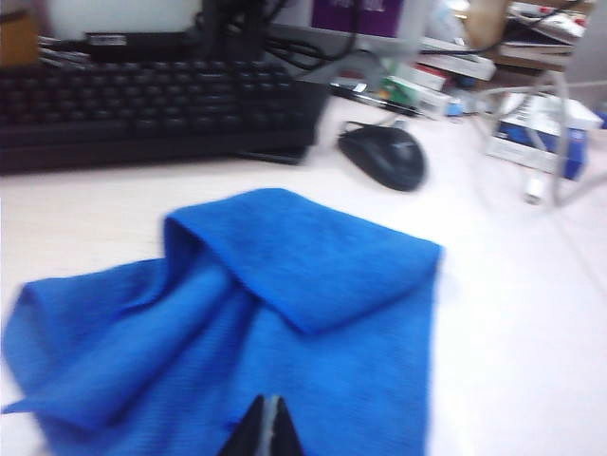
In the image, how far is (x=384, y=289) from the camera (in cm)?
26.3

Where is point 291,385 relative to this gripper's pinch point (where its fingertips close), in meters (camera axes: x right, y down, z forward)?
(-0.001, 0.040, 0.121)

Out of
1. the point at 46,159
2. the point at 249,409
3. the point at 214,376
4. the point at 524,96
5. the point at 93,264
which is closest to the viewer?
the point at 249,409

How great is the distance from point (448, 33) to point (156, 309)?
0.594 meters

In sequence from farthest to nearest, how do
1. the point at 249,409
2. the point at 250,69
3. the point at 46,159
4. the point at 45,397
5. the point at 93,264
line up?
the point at 250,69 → the point at 46,159 → the point at 93,264 → the point at 45,397 → the point at 249,409

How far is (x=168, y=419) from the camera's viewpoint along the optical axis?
0.644 feet

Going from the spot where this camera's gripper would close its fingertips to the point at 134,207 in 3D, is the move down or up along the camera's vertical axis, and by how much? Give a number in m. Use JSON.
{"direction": "up", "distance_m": 0.055}

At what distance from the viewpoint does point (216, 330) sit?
229mm

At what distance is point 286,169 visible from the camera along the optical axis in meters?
0.411

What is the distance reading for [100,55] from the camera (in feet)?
1.733

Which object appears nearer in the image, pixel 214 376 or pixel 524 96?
pixel 214 376

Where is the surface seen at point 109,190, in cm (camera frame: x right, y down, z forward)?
(-16.6, -3.2, 35.6)

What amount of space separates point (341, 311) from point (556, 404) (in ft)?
0.419

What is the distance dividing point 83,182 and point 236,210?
0.172 metres

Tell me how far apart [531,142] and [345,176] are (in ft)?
0.702

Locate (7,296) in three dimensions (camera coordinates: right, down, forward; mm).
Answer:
(-184, 41, 261)

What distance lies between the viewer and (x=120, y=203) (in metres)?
0.344

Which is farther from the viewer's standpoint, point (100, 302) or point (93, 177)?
point (93, 177)

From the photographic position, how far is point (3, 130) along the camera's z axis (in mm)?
339

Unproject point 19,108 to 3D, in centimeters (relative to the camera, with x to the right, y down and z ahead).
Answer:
(-24.7, -10.2, 36.5)

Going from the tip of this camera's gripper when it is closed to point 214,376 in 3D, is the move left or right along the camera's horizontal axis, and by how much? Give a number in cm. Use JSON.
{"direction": "left", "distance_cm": 3.9}

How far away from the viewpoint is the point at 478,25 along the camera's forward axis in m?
0.655

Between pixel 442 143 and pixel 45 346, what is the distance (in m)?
0.421

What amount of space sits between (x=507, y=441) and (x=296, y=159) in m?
0.285

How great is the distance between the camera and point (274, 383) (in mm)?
210

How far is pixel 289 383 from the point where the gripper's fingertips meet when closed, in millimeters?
127

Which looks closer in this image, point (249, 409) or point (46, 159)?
point (249, 409)
